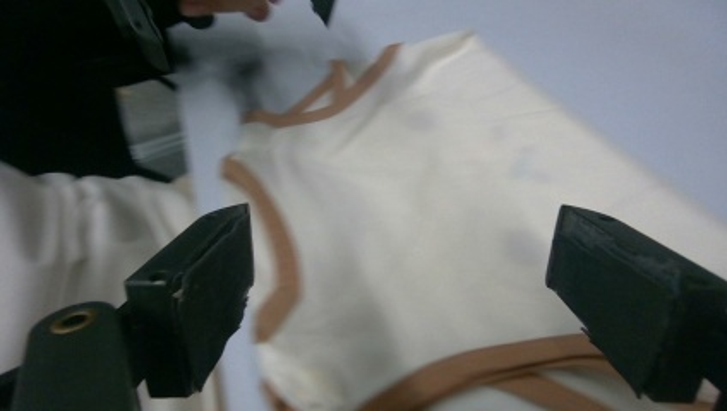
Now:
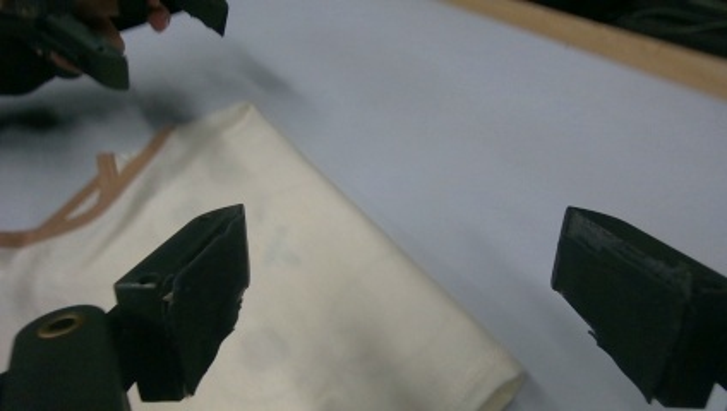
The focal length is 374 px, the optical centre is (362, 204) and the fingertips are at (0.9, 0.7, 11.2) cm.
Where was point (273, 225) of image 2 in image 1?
[514, 145]
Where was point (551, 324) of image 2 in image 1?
out of view
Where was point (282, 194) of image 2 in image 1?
[518, 118]
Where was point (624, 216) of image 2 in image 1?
out of view
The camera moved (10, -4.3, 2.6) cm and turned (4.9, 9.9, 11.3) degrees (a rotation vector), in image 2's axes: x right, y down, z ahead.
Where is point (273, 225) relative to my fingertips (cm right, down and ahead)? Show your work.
Match in image 1: (514, 145)
Lens distortion: small
With the camera's turn undone = (514, 145) rotated by (-4.9, -9.9, -11.3) degrees = (432, 159)
Shift in x = 432 - 273 = 159 px
Pixels from centre = 432 - 362 = 70 px
Depth = (focal length * move right - pixels from centre * move ahead) / shift = (374 * 10 - 70 * 2.6) / 159 = (3740 - 182) / 159 = 3558 / 159 = 22.4 cm
Right of the camera = (x - centre x) * depth / focal length = (273 - 362) * 22.4 / 374 = -5.3 cm
Down from the camera = (y - centre y) * depth / focal length = (225 - 204) * 22.4 / 374 = 1.3 cm
From the fingertips = (right, down, depth) - fingertips = (-5.3, 1.3, 22.4) - (0.9, 0.7, 11.2) = (-6.2, 0.6, 11.2) cm
Between the fingers? no
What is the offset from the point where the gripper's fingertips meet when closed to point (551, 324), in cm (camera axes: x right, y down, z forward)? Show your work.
Match in image 1: out of view, so can't triangulate
Estimated depth: about 16.7 cm
Right of the camera = (x - centre x) * depth / focal length = (551 - 362) * 16.7 / 374 = 8.4 cm
Down from the camera = (y - centre y) * depth / focal length = (324 - 204) * 16.7 / 374 = 5.4 cm
From the fingertips = (right, down, depth) - fingertips = (8.4, 5.4, 16.7) - (0.9, 0.7, 11.2) = (7.5, 4.7, 5.5) cm
Between the fingers? no
